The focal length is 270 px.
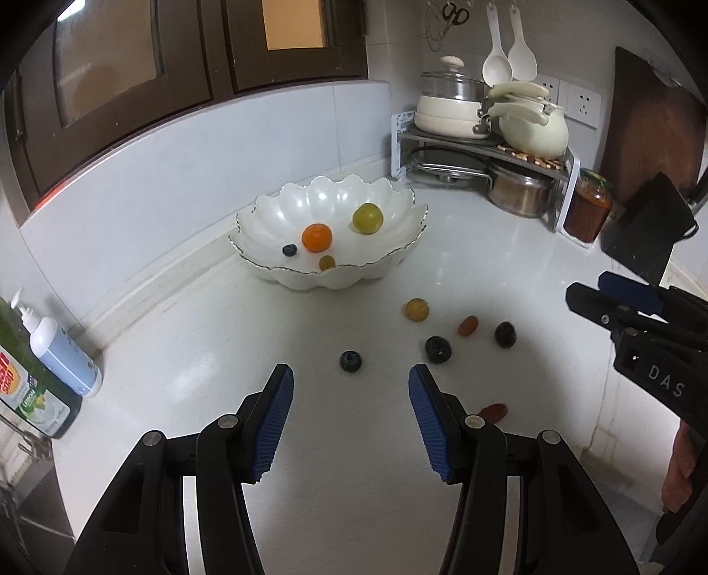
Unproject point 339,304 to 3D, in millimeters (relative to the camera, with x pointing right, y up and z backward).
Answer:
(-15, -5, -338)

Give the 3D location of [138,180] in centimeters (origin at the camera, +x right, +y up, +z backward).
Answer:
(-29.8, 16.8, -26.6)

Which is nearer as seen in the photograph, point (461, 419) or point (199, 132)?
point (461, 419)

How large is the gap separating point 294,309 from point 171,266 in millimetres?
225

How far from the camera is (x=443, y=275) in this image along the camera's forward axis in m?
0.364

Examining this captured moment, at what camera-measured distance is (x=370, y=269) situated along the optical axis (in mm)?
302

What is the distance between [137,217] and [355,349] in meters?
0.359

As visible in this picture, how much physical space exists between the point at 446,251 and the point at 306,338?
252mm

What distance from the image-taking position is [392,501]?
176 mm

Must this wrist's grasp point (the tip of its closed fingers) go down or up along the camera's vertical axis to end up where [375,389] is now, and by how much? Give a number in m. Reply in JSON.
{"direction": "down", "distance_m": 0.052}

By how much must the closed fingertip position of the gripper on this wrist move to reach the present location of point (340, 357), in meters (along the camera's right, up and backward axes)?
(-0.011, -0.025, -0.154)

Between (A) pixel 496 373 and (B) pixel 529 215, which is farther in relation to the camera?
(B) pixel 529 215

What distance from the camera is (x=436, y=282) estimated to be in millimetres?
354

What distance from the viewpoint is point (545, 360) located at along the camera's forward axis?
0.252 metres

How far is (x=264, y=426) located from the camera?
0.077 meters

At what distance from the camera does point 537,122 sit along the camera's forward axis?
0.305 meters

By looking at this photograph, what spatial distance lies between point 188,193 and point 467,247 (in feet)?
1.478

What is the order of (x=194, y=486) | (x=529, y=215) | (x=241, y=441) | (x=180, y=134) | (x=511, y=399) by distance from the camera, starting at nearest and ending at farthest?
(x=241, y=441) → (x=194, y=486) → (x=511, y=399) → (x=180, y=134) → (x=529, y=215)

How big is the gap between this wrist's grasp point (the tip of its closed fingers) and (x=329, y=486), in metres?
0.137

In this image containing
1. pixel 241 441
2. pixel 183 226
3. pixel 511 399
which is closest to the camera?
pixel 241 441

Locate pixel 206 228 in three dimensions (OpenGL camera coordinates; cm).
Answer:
(-23.9, 12.0, -39.4)

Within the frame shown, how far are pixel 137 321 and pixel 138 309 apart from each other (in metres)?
0.019

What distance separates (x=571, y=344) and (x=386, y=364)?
0.805 ft

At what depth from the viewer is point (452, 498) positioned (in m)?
0.170

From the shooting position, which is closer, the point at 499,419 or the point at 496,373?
the point at 499,419

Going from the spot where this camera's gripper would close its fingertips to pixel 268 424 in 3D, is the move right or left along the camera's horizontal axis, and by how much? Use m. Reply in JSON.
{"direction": "left", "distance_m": 0.027}

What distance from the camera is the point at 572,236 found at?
0.420 m
